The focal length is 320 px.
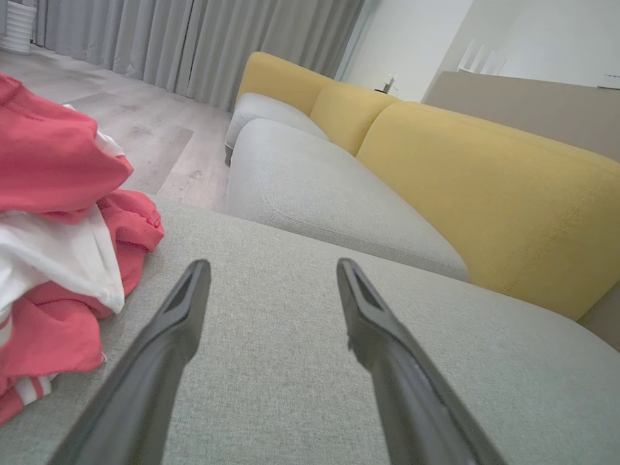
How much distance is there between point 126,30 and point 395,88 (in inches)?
106.49

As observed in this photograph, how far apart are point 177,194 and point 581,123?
1436mm

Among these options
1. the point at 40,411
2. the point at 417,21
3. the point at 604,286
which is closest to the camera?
the point at 40,411

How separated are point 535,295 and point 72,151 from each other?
3.054 ft

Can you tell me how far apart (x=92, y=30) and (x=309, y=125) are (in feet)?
8.70

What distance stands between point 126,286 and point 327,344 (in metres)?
0.17

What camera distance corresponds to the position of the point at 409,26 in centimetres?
231.5

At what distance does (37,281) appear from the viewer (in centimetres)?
15.3

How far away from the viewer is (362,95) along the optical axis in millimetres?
1926

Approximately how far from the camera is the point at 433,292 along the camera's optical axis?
1.525ft

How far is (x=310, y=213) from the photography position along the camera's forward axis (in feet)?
2.21

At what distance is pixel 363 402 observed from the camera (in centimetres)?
23.9

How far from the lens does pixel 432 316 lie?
0.40 m

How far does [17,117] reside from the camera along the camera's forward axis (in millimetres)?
159

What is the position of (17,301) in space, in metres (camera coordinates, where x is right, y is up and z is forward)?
(-0.158, -0.037, 0.149)

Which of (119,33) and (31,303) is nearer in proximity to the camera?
(31,303)

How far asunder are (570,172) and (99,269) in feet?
3.03

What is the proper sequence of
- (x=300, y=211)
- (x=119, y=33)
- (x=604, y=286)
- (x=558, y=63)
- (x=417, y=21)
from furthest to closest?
(x=119, y=33), (x=417, y=21), (x=558, y=63), (x=604, y=286), (x=300, y=211)

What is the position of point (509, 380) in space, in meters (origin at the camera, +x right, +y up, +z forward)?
(0.210, -0.156, 0.343)

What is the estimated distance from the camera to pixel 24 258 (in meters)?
0.14

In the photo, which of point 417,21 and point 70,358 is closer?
point 70,358

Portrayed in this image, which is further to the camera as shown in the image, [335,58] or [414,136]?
[335,58]

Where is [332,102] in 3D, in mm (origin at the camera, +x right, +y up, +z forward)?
(161, 938, 2341)
